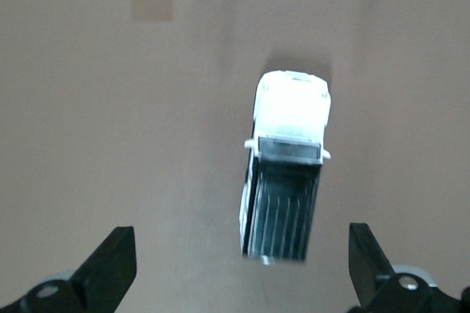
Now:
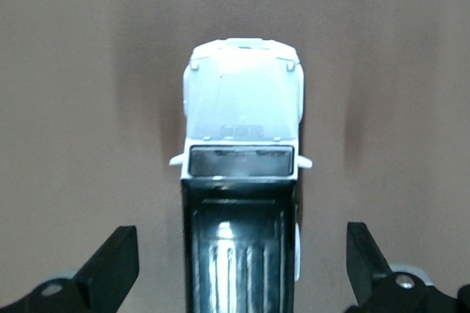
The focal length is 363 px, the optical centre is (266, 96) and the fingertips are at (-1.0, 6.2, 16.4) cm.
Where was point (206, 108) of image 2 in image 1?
[270, 114]
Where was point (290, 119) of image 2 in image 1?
[320, 126]
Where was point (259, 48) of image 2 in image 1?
[305, 80]
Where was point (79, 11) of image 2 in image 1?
[189, 39]
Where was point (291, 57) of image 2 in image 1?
[324, 88]
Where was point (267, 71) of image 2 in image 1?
[309, 95]
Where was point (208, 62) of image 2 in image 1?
[276, 87]
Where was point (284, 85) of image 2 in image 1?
[319, 105]
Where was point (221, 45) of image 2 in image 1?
[282, 74]
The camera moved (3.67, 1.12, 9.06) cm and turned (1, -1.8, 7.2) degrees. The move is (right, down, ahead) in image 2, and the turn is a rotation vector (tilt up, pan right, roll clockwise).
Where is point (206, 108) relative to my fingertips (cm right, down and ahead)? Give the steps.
Match in image 1: (270, 114)
Lens distortion: small
Without the rotation = (270, 114) rotated by (-1, 1.8, -7.2) degrees = (284, 119)
Disparity in x = 284 - 206 = 78 px
Pixels from centre = 284 - 266 = 18 px
Depth = (focal length * move right - pixels from centre * move ahead) / disparity = (363 * 3.67 - 18 * 9.06) / 78 = (1332.21 - 163.08) / 78 = 1169.13 / 78 = 15.0 cm
Right of the camera = (x - centre x) * depth / focal length = (206 - 266) * 15.0 / 363 = -2.5 cm
Down from the camera = (y - centre y) * depth / focal length = (108 - 96) * 15.0 / 363 = 0.5 cm
Offset = (right, down, depth) - fingertips = (-2.5, 0.5, 15.0) - (-1.0, 6.2, 16.4) = (-1.5, -5.7, -1.4) cm
Between the fingers? no
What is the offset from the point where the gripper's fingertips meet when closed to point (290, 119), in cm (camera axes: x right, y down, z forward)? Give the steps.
Match in image 1: (320, 126)
Lens distortion: small
Without the rotation = (320, 126) rotated by (-1, 1.8, -7.2) degrees = (336, 125)
Disparity in x = 336 - 290 = 46 px
Pixels from centre = 336 - 266 = 70 px
Depth = (focal length * move right - pixels from centre * move ahead) / disparity = (363 * 3.67 - 70 * 9.06) / 46 = (1332.21 - 634.2) / 46 = 698.01 / 46 = 15.2 cm
Right of the camera = (x - centre x) * depth / focal length = (290 - 266) * 15.2 / 363 = 1.0 cm
Down from the camera = (y - centre y) * depth / focal length = (119 - 96) * 15.2 / 363 = 1.0 cm
Offset = (right, down, depth) - fingertips = (1.0, 1.0, 15.2) - (-1.0, 6.2, 16.4) = (2.0, -5.2, -1.2) cm
Between the fingers? no
